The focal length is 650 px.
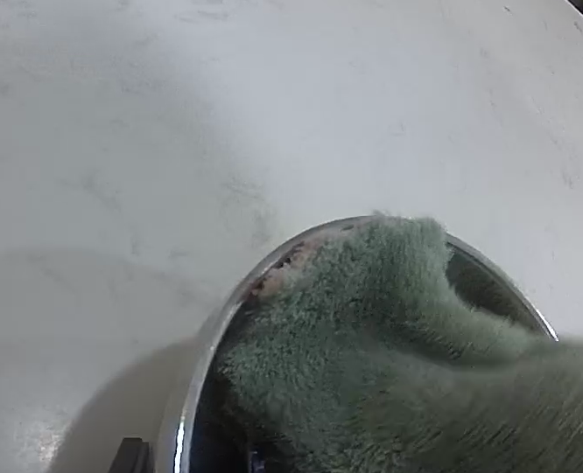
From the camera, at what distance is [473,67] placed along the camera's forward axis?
355mm

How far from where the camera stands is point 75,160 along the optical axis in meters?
0.20

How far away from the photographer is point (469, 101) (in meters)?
0.33

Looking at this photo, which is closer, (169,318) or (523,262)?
(169,318)

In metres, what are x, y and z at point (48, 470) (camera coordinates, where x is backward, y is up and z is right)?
(-0.150, -0.059, -0.061)

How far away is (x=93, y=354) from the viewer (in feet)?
0.56

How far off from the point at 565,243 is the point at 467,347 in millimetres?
203

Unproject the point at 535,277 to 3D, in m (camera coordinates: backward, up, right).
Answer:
(-0.298, -0.017, 0.117)

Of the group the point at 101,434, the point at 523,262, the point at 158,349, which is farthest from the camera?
the point at 523,262

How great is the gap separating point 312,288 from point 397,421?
1.39 inches

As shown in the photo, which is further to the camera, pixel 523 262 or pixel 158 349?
pixel 523 262

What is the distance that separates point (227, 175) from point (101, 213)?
50 mm

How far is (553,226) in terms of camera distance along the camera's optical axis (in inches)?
12.94

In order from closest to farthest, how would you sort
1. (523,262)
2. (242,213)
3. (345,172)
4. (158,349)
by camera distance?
(158,349) < (242,213) < (345,172) < (523,262)

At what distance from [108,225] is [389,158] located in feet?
0.43

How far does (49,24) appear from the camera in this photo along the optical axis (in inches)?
8.42

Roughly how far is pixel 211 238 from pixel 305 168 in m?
0.06

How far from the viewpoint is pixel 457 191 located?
0.29 meters

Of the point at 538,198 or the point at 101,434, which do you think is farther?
the point at 538,198

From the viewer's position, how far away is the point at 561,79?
426mm

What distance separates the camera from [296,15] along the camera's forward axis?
289 millimetres

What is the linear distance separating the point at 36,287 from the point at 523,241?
22.7 cm

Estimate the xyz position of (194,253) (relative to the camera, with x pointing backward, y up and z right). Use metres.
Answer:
(-0.203, -0.005, -0.030)
